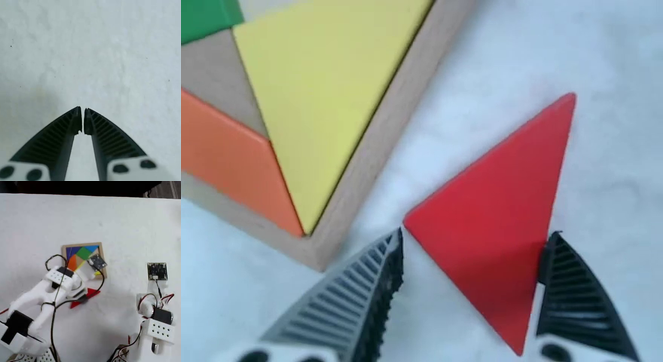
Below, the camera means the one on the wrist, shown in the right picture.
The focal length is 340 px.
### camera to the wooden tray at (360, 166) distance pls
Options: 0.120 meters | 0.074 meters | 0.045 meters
0.120 meters

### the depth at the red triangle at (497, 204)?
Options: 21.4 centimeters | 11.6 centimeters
11.6 centimeters

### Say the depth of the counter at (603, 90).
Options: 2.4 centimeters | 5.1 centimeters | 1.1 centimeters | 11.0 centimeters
11.0 centimeters

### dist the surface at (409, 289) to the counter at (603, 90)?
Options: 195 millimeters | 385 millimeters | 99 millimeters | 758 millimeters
99 millimeters

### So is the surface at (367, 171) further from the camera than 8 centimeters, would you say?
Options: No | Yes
Yes

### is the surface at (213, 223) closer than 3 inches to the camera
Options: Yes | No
No

